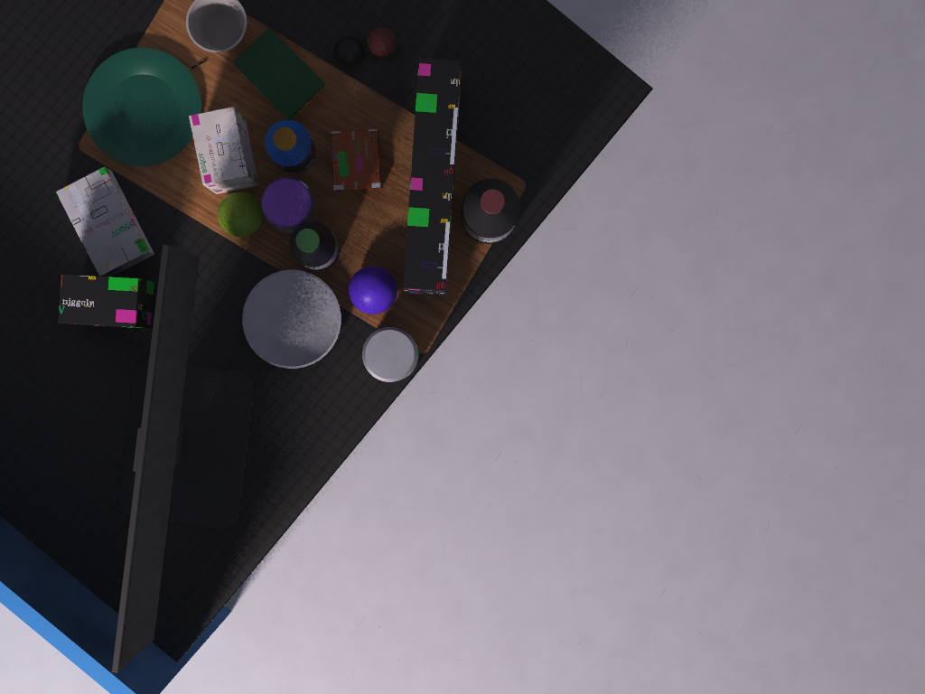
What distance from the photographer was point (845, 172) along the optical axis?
378.8cm

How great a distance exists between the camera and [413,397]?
12.411ft

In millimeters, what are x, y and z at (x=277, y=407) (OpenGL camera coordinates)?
(-256, -83, -3092)

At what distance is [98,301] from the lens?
2925 mm

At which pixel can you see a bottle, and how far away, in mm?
(490, 211), 2792 mm

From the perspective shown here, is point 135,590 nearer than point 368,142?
Yes

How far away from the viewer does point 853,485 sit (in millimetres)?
3785

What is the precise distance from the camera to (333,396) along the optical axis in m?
3.092

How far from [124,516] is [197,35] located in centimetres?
67.0

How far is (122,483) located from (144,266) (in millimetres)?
303

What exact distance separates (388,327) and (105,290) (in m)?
0.378

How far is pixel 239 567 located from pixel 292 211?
505 millimetres

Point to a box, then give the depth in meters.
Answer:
(106,301), 2.925 meters

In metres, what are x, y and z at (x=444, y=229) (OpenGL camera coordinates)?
(-0.023, 0.151, -2.883)

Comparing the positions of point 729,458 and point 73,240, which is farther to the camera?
point 729,458

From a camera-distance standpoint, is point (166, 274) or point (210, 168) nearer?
point (166, 274)

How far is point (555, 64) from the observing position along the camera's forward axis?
3.096 m

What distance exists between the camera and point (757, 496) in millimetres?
3785

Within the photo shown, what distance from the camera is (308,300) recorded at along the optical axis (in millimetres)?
3087
